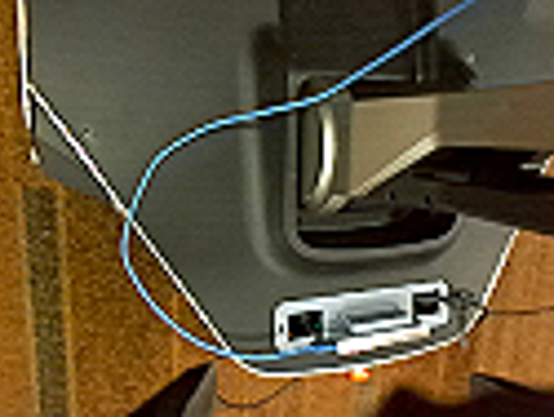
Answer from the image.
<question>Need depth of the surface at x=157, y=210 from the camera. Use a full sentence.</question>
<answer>From the viewpoint of this photo, the surface at x=157, y=210 is 37.4 cm away.</answer>
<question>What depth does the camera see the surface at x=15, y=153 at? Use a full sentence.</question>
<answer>The range from the camera to the surface at x=15, y=153 is 59.7 cm.</answer>
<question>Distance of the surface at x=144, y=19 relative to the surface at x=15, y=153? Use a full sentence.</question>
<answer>The straight-line distance between the surface at x=15, y=153 and the surface at x=144, y=19 is 37.6 cm.</answer>
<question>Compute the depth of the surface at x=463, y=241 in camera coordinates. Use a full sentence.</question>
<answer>The distance from the camera to the surface at x=463, y=241 comes out to 49.8 cm.</answer>
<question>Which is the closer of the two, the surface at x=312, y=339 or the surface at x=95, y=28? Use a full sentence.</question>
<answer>When the surface at x=312, y=339 and the surface at x=95, y=28 are compared by distance to the camera, the closer is the surface at x=95, y=28.</answer>
